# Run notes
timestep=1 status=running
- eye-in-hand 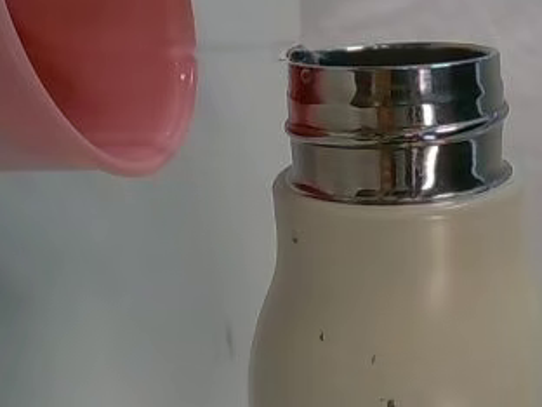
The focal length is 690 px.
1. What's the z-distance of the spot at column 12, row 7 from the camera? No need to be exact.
17cm
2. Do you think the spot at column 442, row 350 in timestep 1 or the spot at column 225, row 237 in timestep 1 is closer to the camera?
the spot at column 442, row 350 in timestep 1
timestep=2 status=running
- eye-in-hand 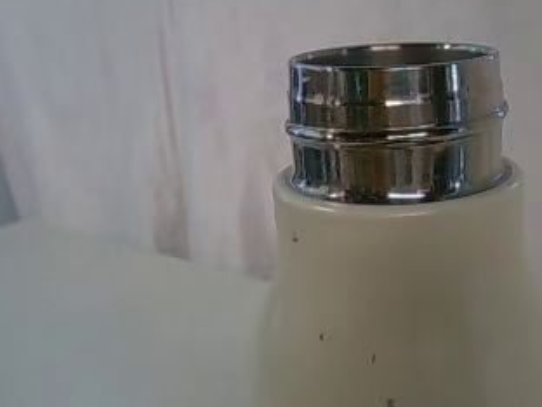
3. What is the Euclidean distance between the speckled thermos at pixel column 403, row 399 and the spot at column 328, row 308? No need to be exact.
2cm
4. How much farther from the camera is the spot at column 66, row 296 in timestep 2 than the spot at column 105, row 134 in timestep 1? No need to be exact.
49cm
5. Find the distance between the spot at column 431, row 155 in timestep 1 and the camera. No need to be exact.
11cm
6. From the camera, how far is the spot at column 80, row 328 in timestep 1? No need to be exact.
25cm
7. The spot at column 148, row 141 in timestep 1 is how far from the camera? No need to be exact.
15cm
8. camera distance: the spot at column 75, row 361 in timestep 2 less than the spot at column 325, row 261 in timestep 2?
no
